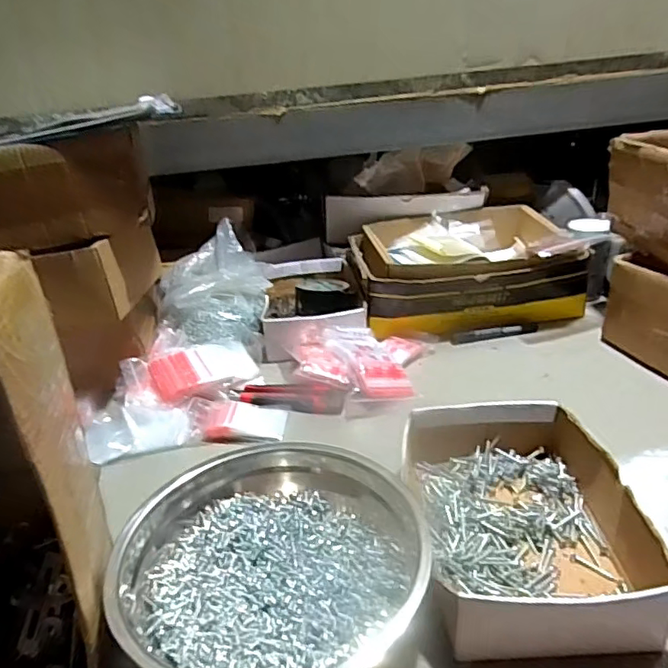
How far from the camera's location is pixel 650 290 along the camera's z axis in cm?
73.5

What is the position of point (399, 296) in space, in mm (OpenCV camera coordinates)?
(96, -55, 854)

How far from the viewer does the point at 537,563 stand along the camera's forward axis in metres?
0.494

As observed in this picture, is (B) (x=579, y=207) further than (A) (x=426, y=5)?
Yes

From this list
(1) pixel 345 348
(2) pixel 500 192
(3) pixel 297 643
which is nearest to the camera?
(3) pixel 297 643

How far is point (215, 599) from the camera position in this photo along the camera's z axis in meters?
0.455

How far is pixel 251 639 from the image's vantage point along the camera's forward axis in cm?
42.3

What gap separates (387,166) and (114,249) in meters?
0.485

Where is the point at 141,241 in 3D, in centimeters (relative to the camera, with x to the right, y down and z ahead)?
(-25.5, -12.2, 75.6)

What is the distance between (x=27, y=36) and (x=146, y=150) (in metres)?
0.211

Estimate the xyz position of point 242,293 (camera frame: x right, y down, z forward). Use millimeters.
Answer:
(-142, -63, 887)

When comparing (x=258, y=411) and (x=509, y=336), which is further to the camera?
(x=509, y=336)

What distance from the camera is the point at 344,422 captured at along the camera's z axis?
710mm

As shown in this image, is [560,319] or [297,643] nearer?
[297,643]

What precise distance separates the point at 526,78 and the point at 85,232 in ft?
2.301

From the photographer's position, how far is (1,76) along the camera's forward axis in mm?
806

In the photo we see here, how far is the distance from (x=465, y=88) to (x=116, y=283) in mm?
605

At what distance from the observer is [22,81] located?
0.815 meters

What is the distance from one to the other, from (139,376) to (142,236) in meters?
0.186

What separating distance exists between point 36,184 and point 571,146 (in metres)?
1.050

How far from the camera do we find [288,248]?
1037 millimetres

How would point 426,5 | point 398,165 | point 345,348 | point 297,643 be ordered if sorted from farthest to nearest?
point 398,165 → point 426,5 → point 345,348 → point 297,643

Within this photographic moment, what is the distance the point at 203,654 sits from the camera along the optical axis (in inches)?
15.86
